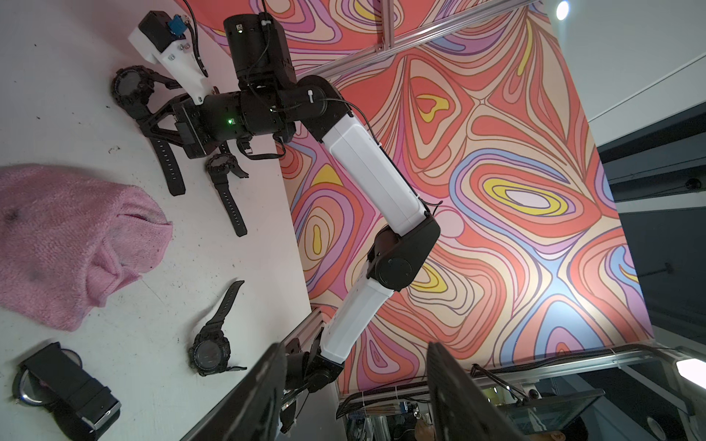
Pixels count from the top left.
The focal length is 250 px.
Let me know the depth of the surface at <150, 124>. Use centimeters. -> It's about 34.6 cm away.
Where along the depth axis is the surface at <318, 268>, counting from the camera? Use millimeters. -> Looks like 839 mm.
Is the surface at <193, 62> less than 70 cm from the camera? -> Yes
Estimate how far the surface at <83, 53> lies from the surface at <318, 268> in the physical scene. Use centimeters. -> It's about 67.5 cm.
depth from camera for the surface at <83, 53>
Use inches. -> Roughly 12.1 in.
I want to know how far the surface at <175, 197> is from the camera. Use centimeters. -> Approximately 38.6 cm.
